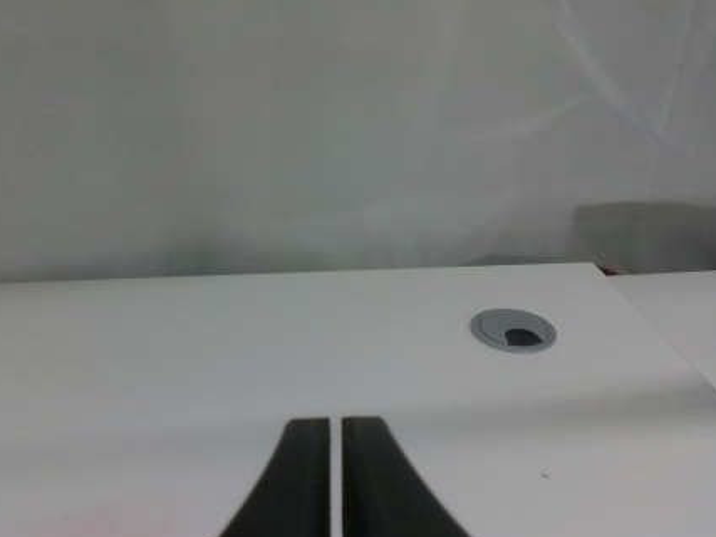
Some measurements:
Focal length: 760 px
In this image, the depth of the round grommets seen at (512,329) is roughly 55.0 cm.
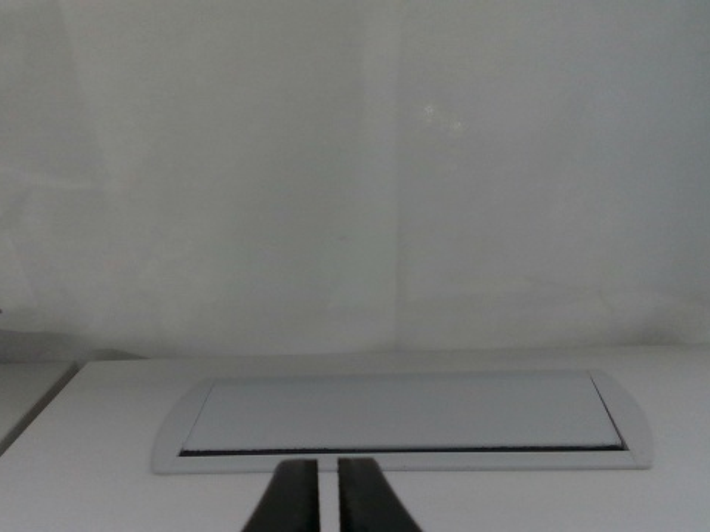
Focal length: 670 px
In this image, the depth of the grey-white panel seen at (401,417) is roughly 49.7 cm.
